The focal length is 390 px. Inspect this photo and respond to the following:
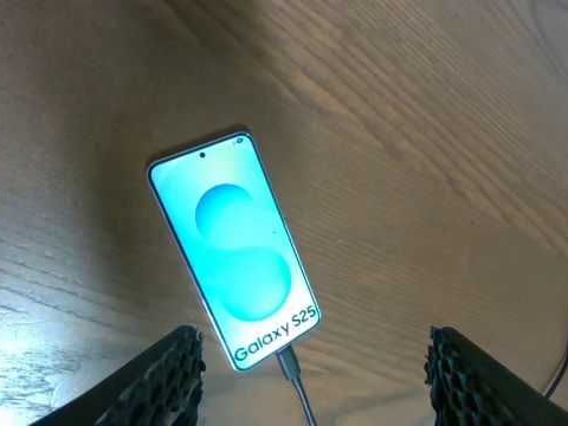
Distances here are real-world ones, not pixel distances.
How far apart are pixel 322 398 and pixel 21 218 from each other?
230mm

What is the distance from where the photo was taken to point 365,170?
0.997 feet

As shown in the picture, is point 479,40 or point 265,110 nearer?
point 265,110

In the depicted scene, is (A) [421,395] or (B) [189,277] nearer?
(B) [189,277]

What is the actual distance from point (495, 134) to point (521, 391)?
1.237 ft

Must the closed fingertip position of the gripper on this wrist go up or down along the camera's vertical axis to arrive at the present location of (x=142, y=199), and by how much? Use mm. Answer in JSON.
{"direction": "up", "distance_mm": 42}

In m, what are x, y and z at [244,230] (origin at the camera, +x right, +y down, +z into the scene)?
(-0.025, 0.011, 0.249)

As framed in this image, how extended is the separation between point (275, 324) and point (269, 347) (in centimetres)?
1.5

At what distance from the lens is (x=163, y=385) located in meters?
0.079

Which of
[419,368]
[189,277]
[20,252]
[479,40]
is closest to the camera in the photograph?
[20,252]

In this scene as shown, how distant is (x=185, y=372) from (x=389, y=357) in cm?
26.6

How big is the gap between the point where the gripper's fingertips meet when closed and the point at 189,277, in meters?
0.164

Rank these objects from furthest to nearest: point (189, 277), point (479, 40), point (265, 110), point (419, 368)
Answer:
point (479, 40) → point (419, 368) → point (265, 110) → point (189, 277)

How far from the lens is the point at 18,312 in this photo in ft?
0.682

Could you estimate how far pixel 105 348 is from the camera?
0.741 ft

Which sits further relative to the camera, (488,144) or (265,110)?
(488,144)

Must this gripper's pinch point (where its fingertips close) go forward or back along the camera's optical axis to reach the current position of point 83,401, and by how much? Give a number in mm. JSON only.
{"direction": "back", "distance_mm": 33}

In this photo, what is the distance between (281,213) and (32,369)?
0.162 metres

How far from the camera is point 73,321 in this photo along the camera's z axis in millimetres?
219

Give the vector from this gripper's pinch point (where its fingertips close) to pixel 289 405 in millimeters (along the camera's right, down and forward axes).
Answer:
(-2, 105, 183)

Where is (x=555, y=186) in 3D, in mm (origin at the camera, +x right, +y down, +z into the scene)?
(320, -31, 427)

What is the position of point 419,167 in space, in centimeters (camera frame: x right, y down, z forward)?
(11.9, -4.0, 33.0)

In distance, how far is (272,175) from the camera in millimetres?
269

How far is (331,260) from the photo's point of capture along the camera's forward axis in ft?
0.956

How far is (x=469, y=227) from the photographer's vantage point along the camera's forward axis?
36.0cm

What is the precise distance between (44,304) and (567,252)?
525 millimetres

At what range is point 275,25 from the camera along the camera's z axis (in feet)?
0.879
